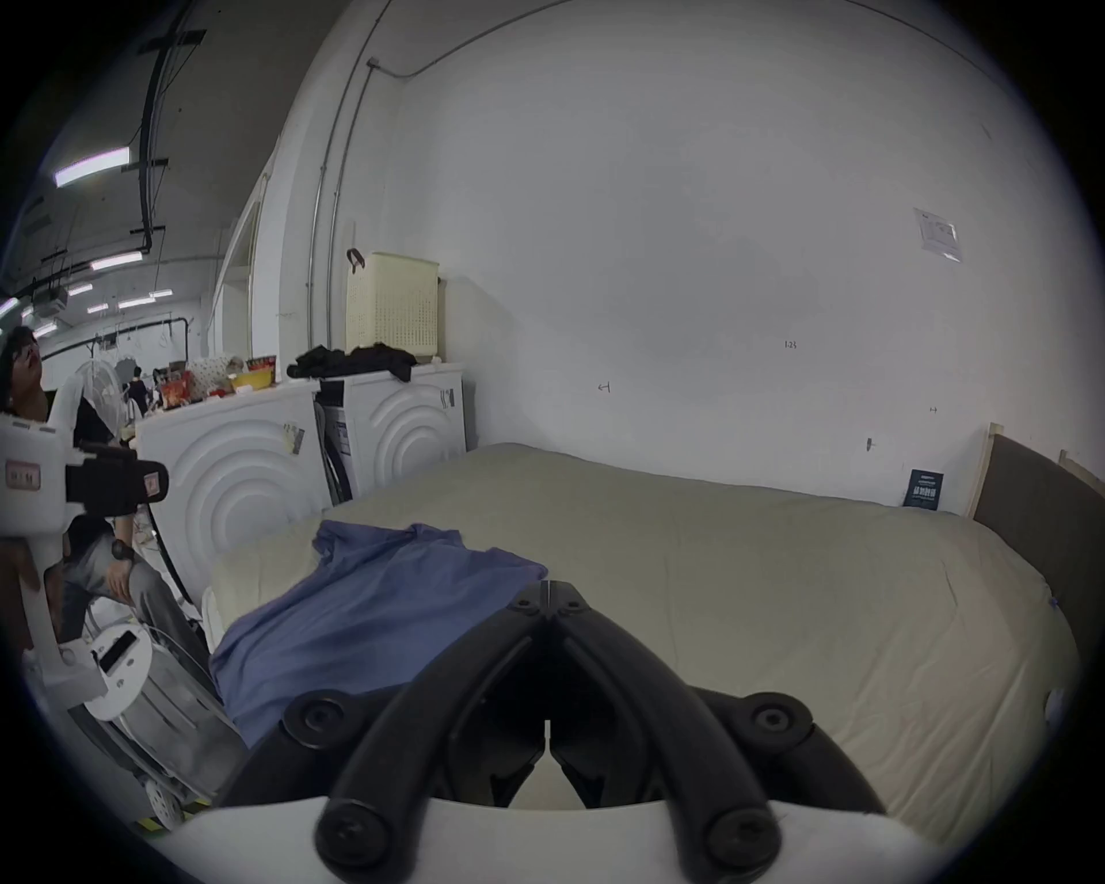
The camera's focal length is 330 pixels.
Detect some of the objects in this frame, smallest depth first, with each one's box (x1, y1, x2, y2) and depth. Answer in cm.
blue cloth: [211, 521, 547, 746]; 43.7 cm
black cloth: [287, 342, 417, 382]; 99.5 cm
white washing machine: [319, 363, 466, 499]; 100.0 cm
beige plastic laundry basket: [345, 252, 439, 356]; 115.3 cm

